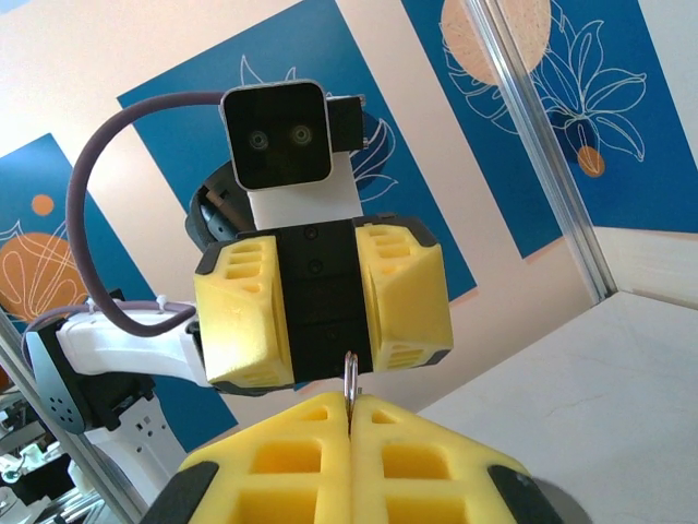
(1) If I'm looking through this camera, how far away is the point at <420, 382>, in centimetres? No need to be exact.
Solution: 86 centimetres from the camera.
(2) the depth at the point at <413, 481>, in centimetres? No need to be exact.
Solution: It's roughly 6 centimetres from the lens.
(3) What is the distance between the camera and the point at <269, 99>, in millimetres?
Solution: It's about 171 millimetres away.
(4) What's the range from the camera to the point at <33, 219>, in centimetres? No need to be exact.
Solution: 72 centimetres.
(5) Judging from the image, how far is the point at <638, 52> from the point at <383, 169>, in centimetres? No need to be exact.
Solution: They're about 41 centimetres apart.
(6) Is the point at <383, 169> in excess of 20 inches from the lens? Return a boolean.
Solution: True
